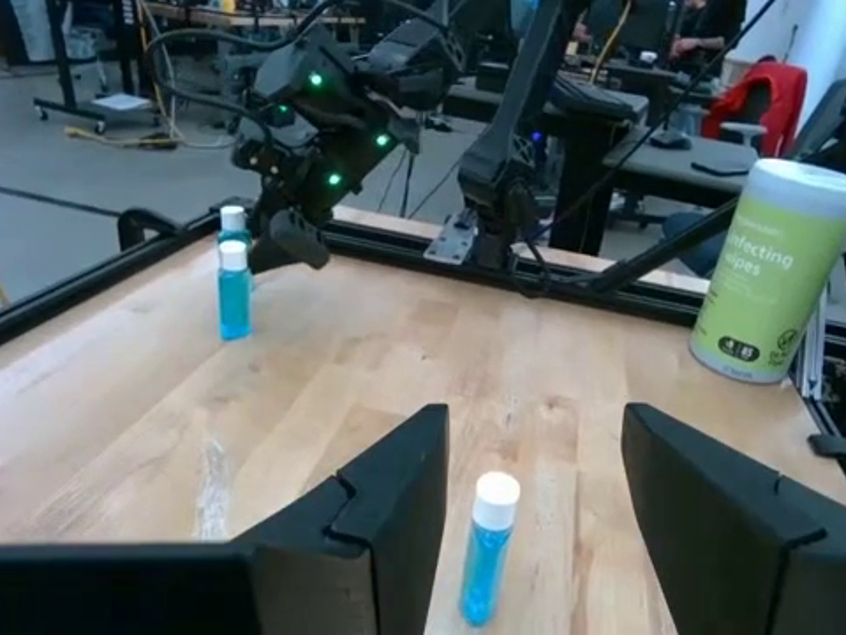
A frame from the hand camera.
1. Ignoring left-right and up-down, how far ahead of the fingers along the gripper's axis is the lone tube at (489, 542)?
That'd be 14.5 cm.
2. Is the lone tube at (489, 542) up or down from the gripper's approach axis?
The gripper should go down.
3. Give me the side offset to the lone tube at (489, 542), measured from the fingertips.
I'd say 0.7 cm left.
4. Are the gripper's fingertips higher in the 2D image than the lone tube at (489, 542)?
Yes.
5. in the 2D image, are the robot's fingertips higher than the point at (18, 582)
Yes.
